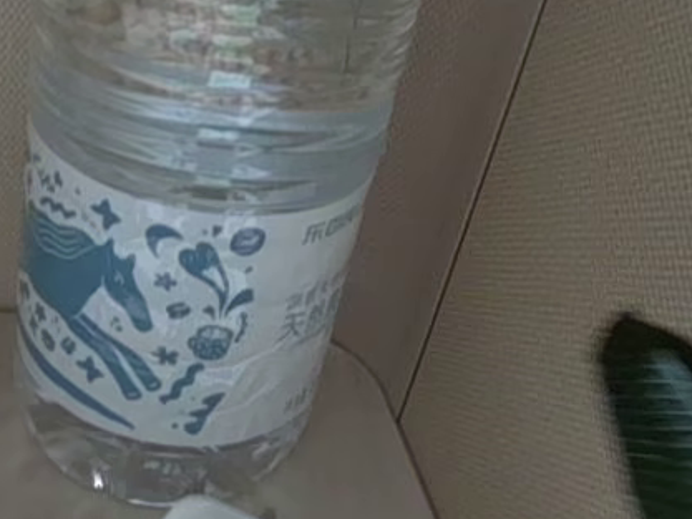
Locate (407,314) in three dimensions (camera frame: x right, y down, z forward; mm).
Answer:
(14, 14, 274)

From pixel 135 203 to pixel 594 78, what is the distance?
0.299 feet

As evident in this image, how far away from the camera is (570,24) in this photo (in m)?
0.23

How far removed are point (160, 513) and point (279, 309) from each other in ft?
0.21

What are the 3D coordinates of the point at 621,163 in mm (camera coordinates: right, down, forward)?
(48, -17, 205)

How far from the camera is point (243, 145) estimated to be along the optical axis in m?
0.18

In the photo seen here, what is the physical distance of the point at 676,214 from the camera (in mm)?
190

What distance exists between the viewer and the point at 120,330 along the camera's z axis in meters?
0.20

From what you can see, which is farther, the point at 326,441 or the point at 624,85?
the point at 326,441

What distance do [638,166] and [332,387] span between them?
4.19 inches

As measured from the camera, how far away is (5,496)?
230 mm

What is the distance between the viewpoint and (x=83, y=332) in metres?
0.20

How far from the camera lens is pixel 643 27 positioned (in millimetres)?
203

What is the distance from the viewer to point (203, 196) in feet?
0.59

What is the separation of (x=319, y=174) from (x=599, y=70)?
63 mm

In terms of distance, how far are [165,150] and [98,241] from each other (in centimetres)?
2.3

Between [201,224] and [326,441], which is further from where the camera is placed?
[326,441]

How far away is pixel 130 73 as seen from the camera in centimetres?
17.6

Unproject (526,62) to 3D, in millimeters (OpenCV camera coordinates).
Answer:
(36, -41, 239)
